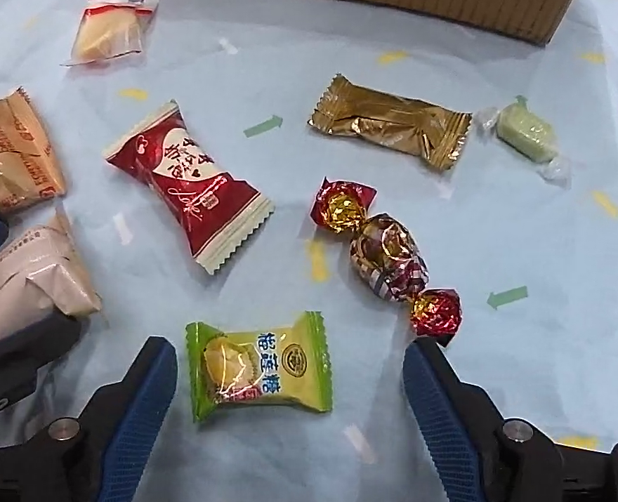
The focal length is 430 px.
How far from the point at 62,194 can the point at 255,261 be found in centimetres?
8.5

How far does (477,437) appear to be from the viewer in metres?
0.077

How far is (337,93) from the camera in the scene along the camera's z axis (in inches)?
6.48

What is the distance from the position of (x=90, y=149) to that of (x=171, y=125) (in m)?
0.044

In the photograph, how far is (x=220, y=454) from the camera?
12.1 cm

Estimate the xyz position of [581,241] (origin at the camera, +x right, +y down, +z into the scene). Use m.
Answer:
(0.106, -0.002, 0.145)

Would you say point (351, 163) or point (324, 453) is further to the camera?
point (351, 163)

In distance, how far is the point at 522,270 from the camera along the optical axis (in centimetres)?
14.2

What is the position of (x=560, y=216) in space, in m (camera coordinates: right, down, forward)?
(0.098, -0.012, 0.149)

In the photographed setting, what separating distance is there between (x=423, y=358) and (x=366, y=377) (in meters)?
0.029

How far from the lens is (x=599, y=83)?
0.176 meters

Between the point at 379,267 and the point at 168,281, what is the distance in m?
0.070

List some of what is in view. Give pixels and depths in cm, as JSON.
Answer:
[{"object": "red pack", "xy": [188, 193], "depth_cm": 13.4}, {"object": "pink pack", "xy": [24, 292], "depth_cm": 11.2}, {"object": "green durian candy", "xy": [258, 368], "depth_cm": 11.8}]

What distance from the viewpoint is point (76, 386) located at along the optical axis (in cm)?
12.7

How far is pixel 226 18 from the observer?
0.618 ft

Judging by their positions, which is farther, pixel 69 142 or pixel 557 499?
pixel 69 142

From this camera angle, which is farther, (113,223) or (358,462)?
(113,223)

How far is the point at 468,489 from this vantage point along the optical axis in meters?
0.071
